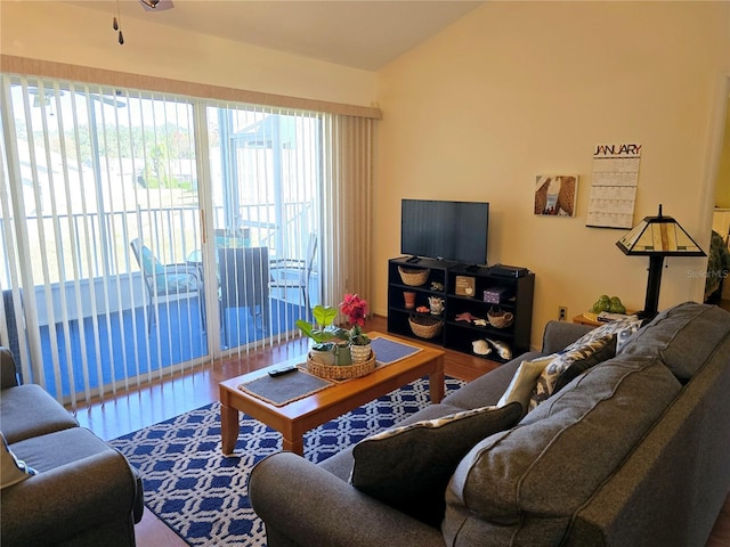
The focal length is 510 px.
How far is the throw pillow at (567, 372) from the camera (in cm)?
183.1
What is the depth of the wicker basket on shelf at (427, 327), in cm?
452.0
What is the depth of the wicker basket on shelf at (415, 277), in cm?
457.8
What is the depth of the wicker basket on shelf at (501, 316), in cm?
404.7
